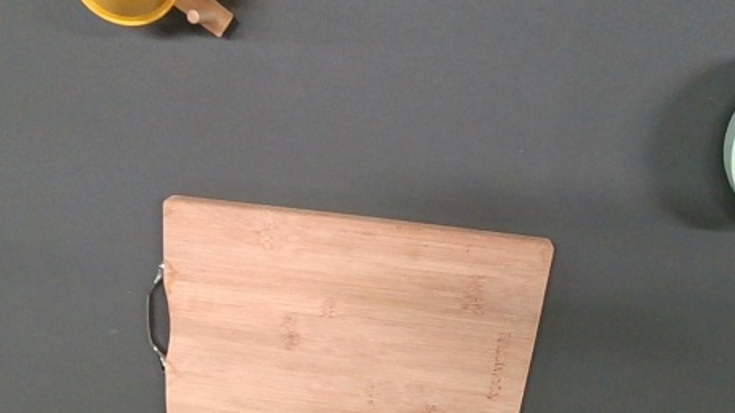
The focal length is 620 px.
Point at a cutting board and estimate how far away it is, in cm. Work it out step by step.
Pixel: (341, 335)
Edge pixels: (170, 312), (529, 360)
Size in pixels = √((529 - 170)² + (360 - 312)²) = 362 px
Real size ≈ 32.3 cm
Depth = focal length × real size / size in pixels = 620 × 32.3 / 362 = 55.3 cm
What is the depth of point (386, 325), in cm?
54.4
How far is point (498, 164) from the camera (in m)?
0.503
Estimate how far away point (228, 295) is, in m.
0.552
